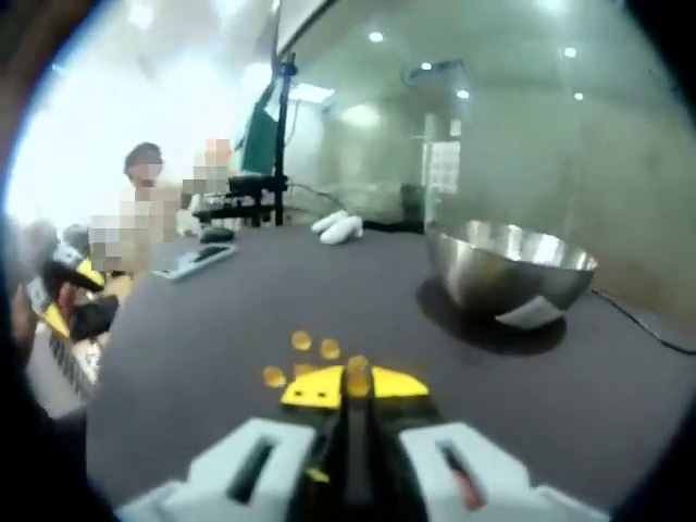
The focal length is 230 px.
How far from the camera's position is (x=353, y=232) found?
0.535m

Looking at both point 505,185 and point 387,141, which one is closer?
point 505,185

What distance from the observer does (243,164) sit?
644 millimetres

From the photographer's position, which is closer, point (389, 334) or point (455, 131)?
point (389, 334)

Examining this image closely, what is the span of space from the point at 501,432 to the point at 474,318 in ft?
0.477

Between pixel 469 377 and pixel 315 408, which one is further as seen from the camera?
pixel 469 377

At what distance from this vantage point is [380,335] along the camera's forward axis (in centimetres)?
19.8

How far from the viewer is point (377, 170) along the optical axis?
80.6cm

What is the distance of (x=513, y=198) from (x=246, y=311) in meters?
0.573

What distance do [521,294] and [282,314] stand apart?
21.7 cm

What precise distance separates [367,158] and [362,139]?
0.088 meters

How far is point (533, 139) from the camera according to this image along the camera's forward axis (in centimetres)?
34.7

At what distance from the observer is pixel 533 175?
0.377 metres

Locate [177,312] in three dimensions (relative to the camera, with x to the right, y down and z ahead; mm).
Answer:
(-200, 55, 195)

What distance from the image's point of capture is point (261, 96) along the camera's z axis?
53.5 centimetres

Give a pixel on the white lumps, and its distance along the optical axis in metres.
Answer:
(338,227), 0.497 metres

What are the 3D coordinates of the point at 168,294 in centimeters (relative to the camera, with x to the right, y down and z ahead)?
(-25.3, 4.2, 22.8)

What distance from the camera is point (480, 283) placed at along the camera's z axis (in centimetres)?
16.1

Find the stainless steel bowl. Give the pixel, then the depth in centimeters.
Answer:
[509, 268], 13.4 centimeters
